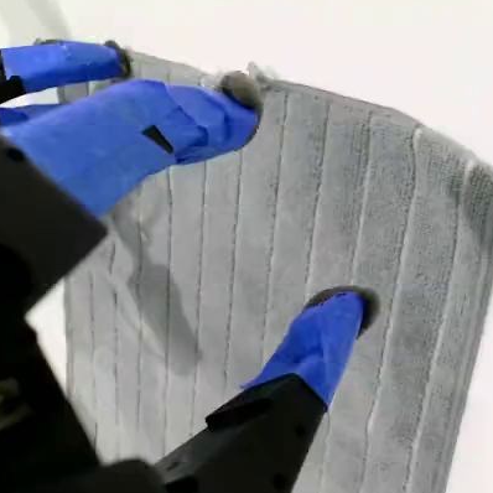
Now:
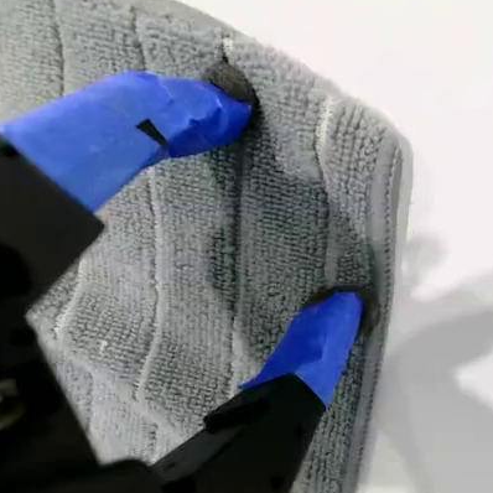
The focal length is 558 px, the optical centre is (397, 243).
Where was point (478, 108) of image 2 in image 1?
out of view
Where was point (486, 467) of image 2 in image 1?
out of view
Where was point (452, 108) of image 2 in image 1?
out of view
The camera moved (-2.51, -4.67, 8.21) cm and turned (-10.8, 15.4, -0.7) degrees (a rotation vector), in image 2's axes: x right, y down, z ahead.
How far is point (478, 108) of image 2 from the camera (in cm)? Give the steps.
In image 1: out of view, so can't triangulate
Estimated depth ~ 12.0 cm
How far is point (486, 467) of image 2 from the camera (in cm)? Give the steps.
In image 1: out of view, so can't triangulate
Estimated depth ~ 15.5 cm
